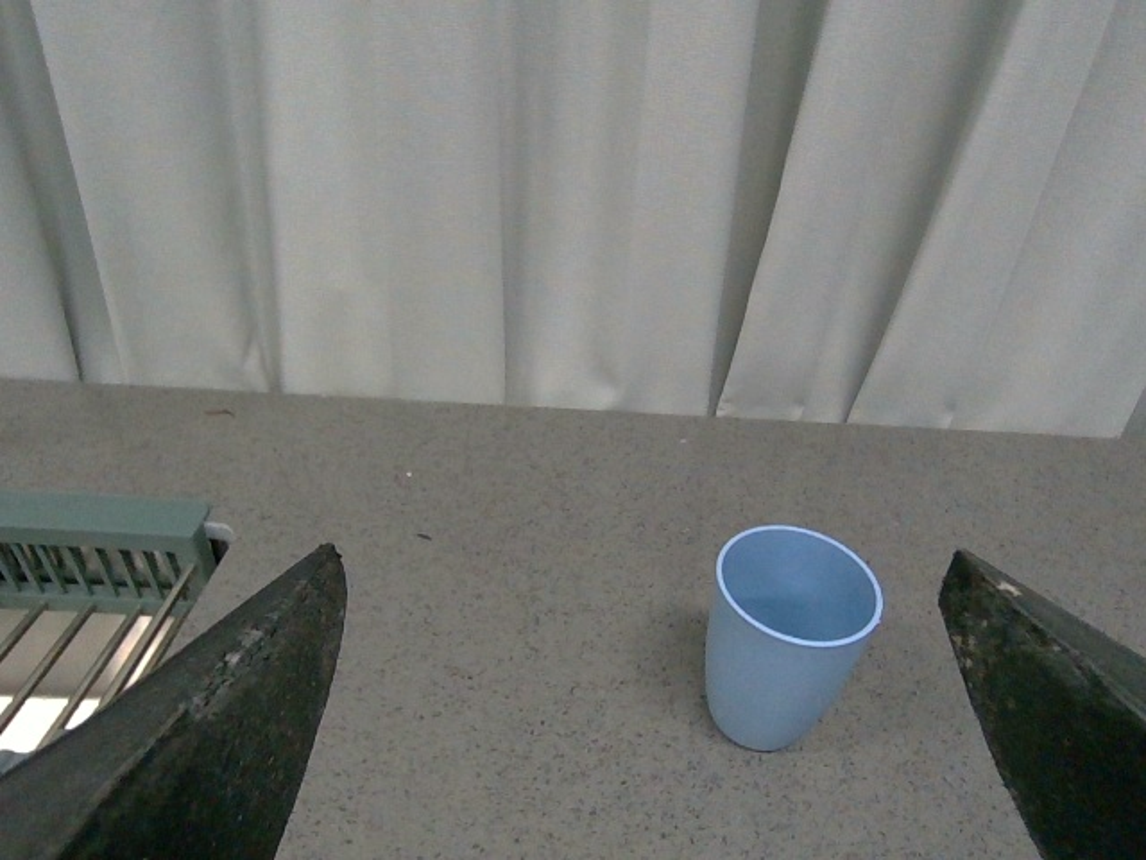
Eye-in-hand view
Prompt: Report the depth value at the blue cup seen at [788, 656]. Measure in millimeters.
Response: I'd estimate 319 mm.

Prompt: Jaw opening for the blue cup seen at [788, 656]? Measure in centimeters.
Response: Just about 7 cm.

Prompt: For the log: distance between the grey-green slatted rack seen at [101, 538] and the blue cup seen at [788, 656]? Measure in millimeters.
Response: That's roughly 453 mm.

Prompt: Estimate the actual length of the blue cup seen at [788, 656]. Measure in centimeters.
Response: close to 12 cm

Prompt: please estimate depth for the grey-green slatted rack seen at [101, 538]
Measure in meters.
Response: Somewhere near 0.49 m.

